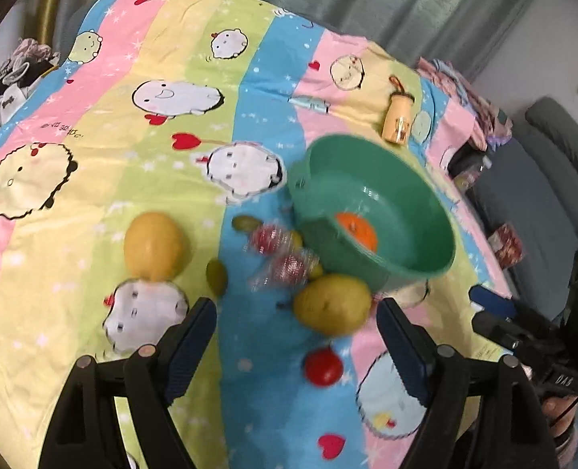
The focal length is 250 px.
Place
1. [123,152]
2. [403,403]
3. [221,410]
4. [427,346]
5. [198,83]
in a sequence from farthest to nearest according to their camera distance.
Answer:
[198,83] → [123,152] → [403,403] → [221,410] → [427,346]

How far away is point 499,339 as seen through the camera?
111 mm

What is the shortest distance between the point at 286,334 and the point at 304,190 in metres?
0.124

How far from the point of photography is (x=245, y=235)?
241mm

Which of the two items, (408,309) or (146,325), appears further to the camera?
(408,309)

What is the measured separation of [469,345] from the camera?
25.9 centimetres

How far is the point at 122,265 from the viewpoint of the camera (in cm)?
17.5

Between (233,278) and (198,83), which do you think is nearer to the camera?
(233,278)

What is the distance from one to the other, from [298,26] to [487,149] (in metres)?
0.726

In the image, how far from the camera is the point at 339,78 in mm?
468

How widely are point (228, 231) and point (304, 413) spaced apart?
0.589 feet

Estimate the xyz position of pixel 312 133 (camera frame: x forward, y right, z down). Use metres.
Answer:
(0.410, 0.041, -0.180)

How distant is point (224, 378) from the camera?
156 mm

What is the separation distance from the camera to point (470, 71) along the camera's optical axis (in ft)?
2.900

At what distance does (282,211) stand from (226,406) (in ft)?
0.677

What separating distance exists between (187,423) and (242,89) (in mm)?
548

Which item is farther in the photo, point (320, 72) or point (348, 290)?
point (320, 72)

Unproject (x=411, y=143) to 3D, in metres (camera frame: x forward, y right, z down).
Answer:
(0.627, 0.358, -0.270)

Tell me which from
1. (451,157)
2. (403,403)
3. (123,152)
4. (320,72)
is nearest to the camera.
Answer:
(403,403)

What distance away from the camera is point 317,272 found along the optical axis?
0.230 m

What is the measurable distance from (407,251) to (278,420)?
0.264m

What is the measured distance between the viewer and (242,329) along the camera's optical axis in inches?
7.37

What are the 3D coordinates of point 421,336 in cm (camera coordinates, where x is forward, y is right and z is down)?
(7.6, 4.9, 3.8)
